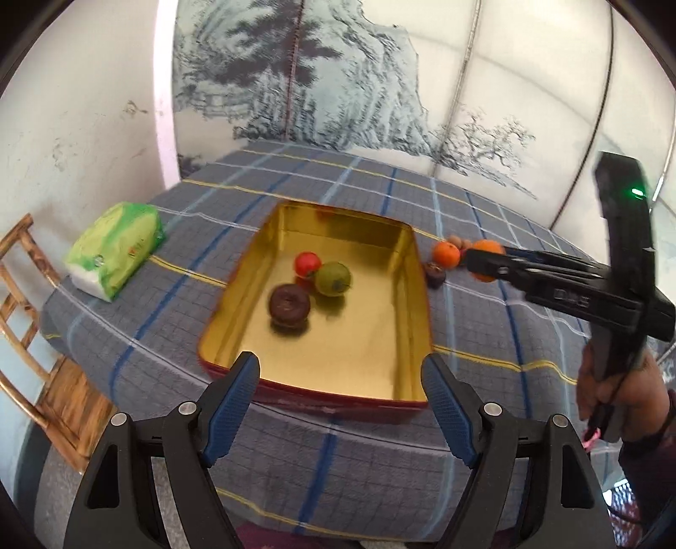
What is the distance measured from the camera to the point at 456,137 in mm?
648

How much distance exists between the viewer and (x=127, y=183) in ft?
2.269

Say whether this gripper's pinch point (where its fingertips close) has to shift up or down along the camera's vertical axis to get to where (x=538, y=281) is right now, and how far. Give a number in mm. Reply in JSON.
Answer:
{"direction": "up", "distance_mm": 37}

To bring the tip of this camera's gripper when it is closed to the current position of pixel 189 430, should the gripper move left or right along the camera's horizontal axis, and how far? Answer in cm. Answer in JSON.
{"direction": "left", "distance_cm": 4.4}

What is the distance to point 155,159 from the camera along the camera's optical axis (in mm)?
783

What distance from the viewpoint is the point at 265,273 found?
0.292 m

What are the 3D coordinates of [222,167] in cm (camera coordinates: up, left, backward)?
(26.9, 26.4, -50.3)

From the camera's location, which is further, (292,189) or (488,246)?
(292,189)

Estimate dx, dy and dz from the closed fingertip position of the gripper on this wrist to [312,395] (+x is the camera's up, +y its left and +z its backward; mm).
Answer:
(-36, 17, -26)

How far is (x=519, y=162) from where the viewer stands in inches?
24.29

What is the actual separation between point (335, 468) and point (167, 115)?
1169 mm

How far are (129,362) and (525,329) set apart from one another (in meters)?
0.472

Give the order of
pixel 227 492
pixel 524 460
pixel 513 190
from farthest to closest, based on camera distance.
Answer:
pixel 513 190
pixel 524 460
pixel 227 492

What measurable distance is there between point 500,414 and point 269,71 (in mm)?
912

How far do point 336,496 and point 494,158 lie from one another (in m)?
0.900

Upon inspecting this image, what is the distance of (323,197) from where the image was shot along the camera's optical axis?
44.4 centimetres

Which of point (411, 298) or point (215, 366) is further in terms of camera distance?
point (411, 298)

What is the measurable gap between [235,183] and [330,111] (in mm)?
438

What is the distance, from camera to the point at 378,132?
27.31 inches

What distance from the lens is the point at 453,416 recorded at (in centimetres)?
7.3

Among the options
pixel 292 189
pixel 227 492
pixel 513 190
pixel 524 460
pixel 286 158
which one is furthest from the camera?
pixel 513 190

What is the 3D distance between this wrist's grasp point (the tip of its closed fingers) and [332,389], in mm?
96

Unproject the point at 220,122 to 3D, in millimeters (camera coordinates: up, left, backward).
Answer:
(575, 417, -714)

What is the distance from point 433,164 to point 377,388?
2.472 feet

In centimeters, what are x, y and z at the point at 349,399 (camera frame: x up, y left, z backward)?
(-7.4, -0.7, -15.7)

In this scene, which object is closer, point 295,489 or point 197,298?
point 295,489

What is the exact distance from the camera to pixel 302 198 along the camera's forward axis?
1.414ft
